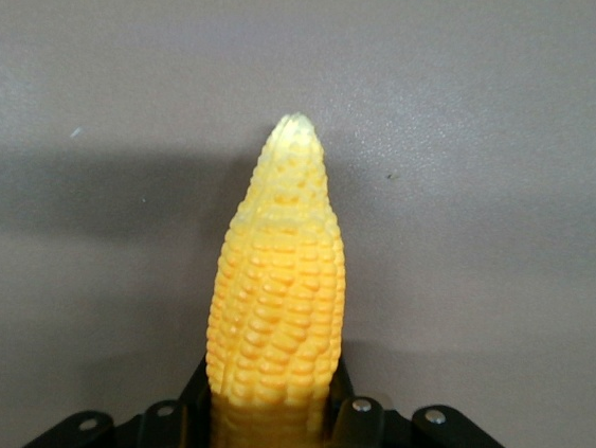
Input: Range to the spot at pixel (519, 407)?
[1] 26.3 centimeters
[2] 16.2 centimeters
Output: 2
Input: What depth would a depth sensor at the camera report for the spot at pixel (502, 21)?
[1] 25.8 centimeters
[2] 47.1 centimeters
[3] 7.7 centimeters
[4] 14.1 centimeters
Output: 4
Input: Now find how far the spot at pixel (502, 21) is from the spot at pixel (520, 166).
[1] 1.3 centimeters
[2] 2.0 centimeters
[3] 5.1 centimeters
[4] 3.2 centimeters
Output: 3
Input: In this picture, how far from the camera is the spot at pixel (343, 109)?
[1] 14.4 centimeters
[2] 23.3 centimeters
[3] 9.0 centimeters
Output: 1
